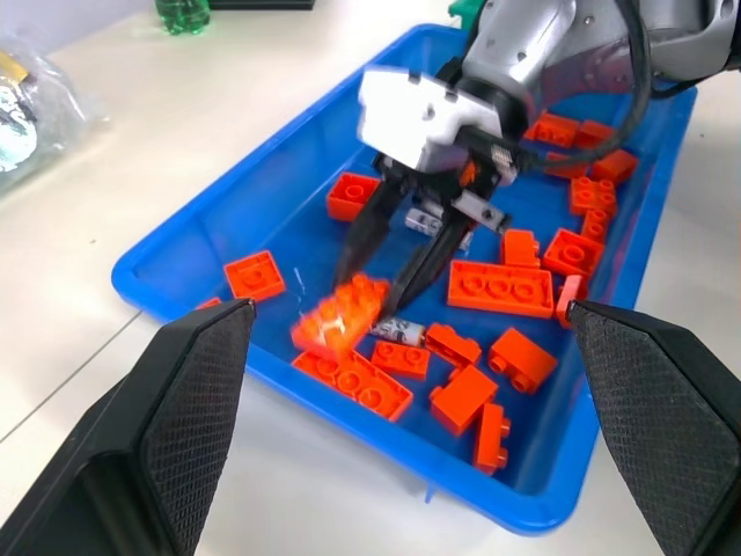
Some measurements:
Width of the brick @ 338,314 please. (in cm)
2.9 cm, roughly.
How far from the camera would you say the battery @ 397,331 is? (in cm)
The camera is 25.0 cm from the battery @ 397,331.
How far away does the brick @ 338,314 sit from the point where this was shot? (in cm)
Its depth is about 23.7 cm.
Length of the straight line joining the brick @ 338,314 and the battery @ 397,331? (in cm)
It comes to 3.5 cm.
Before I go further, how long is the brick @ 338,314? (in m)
That's around 0.054 m.
